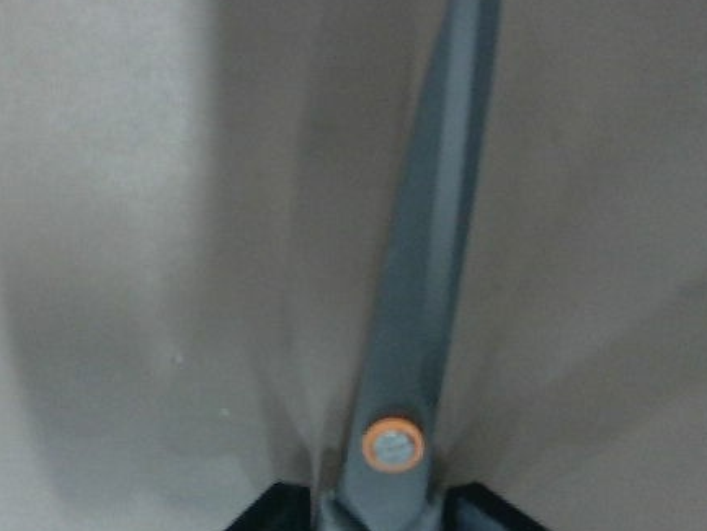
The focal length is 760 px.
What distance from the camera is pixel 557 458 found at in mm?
150

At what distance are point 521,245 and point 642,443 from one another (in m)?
0.051

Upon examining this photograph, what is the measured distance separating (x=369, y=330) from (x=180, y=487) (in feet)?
0.170

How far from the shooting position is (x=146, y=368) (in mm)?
136

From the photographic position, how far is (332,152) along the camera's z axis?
4.82 inches

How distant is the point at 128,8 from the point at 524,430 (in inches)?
4.04

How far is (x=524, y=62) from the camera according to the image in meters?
0.119

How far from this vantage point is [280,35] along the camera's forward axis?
0.376 ft

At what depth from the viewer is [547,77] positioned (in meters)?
0.120

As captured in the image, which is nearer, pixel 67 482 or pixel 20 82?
pixel 20 82

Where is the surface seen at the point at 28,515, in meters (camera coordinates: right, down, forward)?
(-0.065, 0.050, 0.148)

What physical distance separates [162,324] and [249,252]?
21mm

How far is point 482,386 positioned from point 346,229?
4.1 centimetres

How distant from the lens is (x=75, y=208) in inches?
4.85

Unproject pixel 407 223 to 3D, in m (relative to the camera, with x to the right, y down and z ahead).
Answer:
(0.009, -0.007, 0.124)

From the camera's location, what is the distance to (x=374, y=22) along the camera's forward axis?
11.5 centimetres

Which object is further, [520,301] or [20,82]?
[520,301]

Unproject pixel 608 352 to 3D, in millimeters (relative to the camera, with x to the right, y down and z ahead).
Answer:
(47, 16, 141)

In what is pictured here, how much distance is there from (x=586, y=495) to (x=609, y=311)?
42mm

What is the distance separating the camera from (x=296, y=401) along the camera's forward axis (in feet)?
0.460

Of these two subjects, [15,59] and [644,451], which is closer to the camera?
[15,59]
